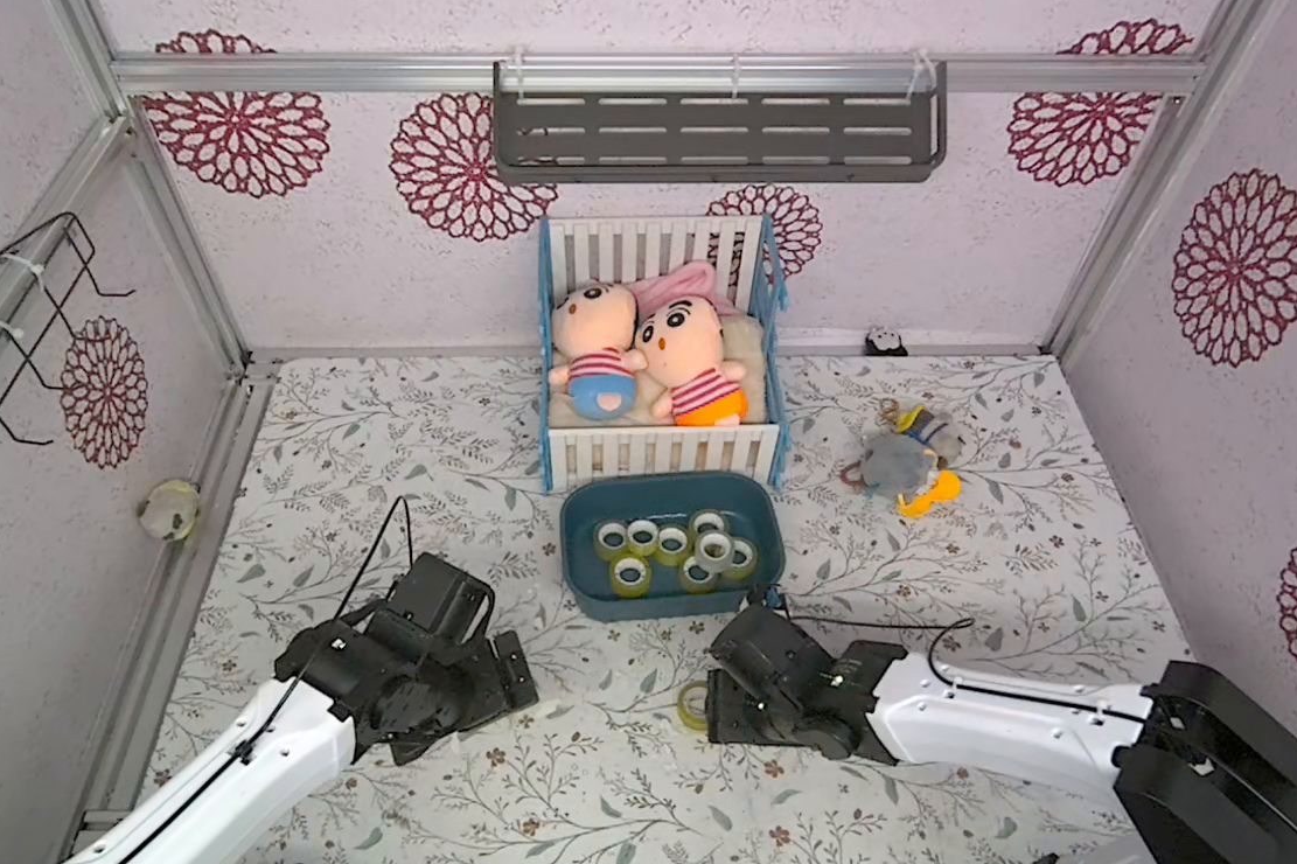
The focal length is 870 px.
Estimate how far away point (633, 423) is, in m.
1.08
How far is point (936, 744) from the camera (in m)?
0.58
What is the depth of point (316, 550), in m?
1.04
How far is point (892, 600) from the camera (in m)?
0.99
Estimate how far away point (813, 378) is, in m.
1.22
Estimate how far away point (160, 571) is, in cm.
107.6
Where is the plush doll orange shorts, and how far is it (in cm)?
(681, 348), 104.2 cm
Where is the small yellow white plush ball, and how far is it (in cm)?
(172, 507), 104.7 cm
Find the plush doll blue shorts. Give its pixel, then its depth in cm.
(595, 333), 108.2 cm
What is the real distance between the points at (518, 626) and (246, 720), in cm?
47.0
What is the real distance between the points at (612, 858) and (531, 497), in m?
0.43
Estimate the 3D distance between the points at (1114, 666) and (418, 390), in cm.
90.9
